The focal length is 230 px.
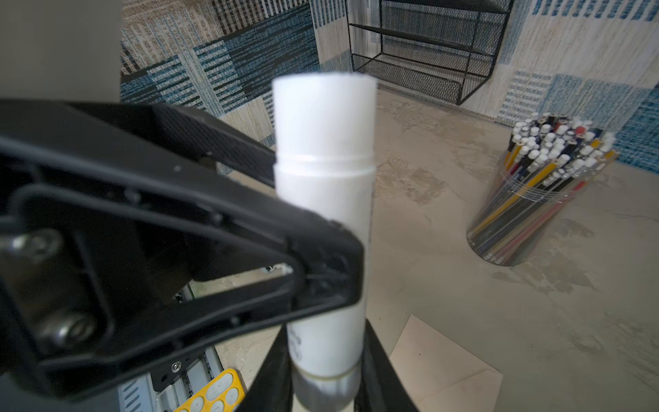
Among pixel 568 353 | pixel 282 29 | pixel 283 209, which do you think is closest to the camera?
pixel 283 209

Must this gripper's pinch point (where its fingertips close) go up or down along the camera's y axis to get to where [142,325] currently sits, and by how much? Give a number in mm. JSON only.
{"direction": "up", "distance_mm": 21}

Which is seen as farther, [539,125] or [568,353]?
[568,353]

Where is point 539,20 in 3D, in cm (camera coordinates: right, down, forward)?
(39.8, -31.9, 43.2)

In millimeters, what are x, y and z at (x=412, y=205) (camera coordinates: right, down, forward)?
(163, 5, 441)

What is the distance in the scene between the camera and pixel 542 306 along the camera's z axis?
0.30 meters

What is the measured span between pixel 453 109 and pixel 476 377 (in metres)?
0.56

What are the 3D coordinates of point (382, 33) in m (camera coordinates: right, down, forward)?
(0.149, -0.417, 0.609)

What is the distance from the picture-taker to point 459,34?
1.739 ft

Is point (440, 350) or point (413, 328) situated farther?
point (413, 328)

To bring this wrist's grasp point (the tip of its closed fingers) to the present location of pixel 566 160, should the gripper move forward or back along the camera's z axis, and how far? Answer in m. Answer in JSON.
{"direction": "forward", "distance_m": 0.121}

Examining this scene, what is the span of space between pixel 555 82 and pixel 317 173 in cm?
65.1

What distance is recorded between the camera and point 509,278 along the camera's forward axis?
1.091ft

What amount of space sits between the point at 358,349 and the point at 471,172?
1.633 ft

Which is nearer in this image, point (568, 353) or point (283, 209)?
point (283, 209)

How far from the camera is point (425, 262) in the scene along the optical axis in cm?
36.8

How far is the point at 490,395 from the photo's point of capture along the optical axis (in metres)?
0.26

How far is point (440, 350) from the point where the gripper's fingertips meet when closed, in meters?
0.28

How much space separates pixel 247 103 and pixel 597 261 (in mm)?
739

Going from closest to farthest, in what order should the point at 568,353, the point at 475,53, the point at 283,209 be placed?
the point at 283,209, the point at 568,353, the point at 475,53

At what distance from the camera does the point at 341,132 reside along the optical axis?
1.92 inches

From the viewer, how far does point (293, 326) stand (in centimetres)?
6.5

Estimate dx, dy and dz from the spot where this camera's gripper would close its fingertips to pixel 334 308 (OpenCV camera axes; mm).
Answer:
(3, -28, -41)

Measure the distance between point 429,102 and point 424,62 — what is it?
0.10 meters

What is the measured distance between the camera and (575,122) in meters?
0.23

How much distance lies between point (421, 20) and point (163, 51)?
0.59 meters

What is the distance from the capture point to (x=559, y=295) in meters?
0.31
